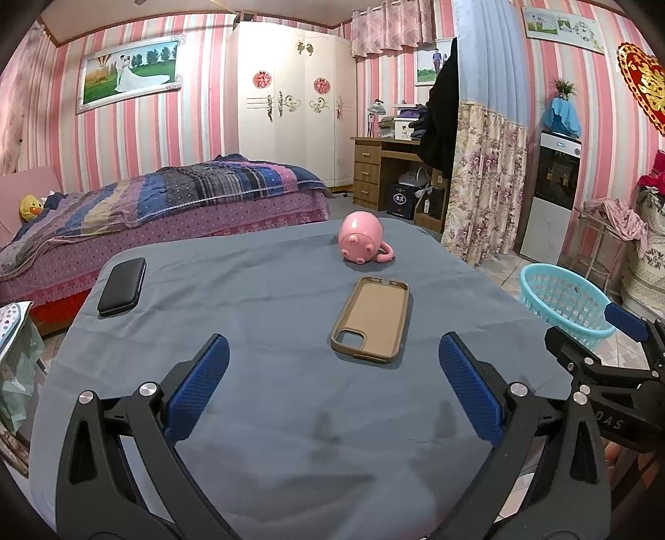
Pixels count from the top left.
[request] If the pink pig-shaped mug at [361, 233] were nudged slightly to the left in the image, would the gap between it and the black phone at [121, 293] in the photo shrink?
[reply] Yes.
[request] If a crop box centered on the pink pig-shaped mug at [361, 233] were slid until it was centered on the black phone at [121, 293], would it slide right or left?
[reply] Left.
